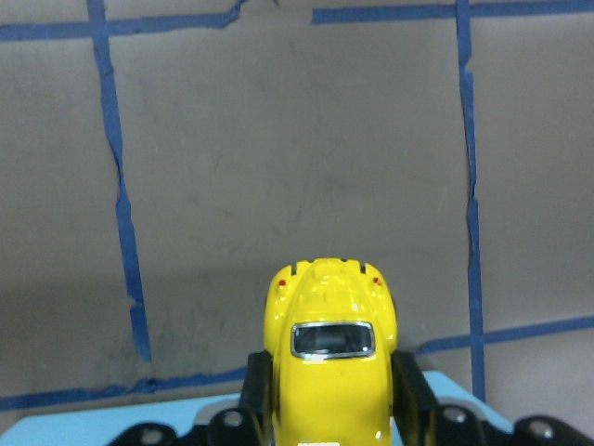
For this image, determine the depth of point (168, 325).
29.4 centimetres

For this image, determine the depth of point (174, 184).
28.5 centimetres

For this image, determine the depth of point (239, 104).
28.5 centimetres

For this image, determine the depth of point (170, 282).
29.1 centimetres

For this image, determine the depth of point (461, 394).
29.1 centimetres

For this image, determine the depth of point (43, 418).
28.3 centimetres

